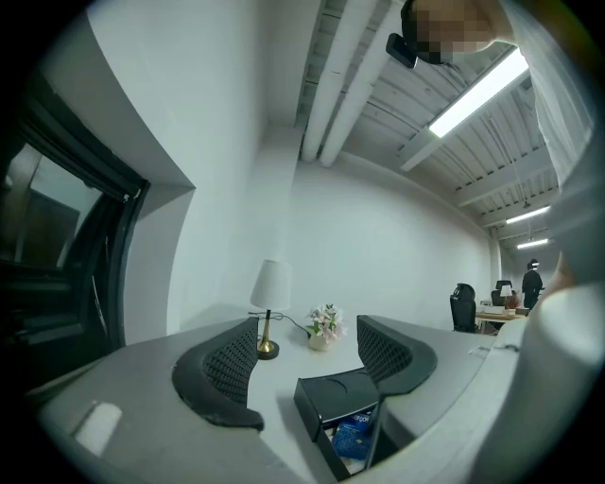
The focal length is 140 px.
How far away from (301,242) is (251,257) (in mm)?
450

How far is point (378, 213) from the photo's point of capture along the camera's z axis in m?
1.441

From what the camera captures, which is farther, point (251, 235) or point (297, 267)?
point (297, 267)

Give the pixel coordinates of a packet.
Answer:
(352,437)

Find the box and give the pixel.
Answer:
(326, 397)

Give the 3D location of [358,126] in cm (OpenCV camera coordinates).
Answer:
(63.0, -134.2, 131.2)

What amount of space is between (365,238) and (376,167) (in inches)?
35.79

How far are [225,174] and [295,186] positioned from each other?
770mm

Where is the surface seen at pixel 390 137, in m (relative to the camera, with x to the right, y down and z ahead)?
(1.050, -1.272, 1.333)

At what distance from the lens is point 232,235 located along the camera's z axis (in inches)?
39.89

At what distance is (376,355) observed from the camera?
0.249ft

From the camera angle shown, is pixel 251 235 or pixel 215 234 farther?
pixel 251 235

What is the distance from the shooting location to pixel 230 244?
1.002 m

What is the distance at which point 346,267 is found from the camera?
1.289 m

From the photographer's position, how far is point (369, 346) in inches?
3.40

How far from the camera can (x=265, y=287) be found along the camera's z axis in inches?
18.34

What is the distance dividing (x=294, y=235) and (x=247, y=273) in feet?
1.698

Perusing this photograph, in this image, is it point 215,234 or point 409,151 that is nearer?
point 215,234

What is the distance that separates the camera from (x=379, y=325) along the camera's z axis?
84 mm
